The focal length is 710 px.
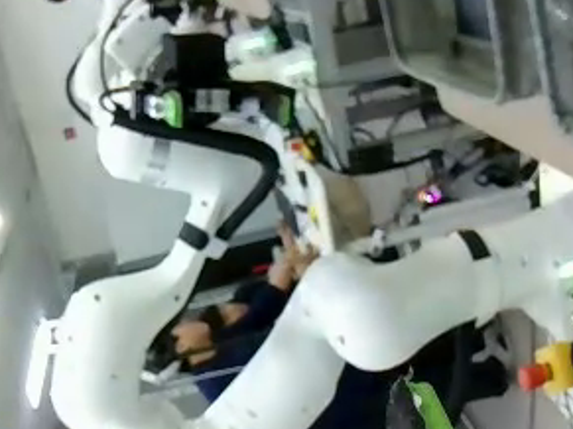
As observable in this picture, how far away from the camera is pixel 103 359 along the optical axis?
32.15 inches

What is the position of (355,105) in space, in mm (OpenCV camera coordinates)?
(225, -348, 2288)

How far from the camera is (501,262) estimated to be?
2.819 ft

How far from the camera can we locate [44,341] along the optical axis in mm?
4619

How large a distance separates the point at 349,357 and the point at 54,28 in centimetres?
540.4

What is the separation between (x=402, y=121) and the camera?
2.397 meters

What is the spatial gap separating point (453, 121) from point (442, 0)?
5.478ft

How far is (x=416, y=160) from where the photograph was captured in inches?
94.72

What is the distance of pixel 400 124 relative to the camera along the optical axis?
7.832 ft

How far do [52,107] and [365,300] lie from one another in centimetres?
538.3

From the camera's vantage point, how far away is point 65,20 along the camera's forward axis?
556.2 centimetres

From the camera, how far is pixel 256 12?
2241 millimetres

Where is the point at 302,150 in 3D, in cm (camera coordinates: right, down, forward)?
(5.7, -21.9, 247.2)

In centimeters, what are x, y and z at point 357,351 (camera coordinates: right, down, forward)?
(8.3, 15.4, 80.8)

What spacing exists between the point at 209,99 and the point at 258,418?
419mm

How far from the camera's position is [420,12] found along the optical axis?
2.831ft
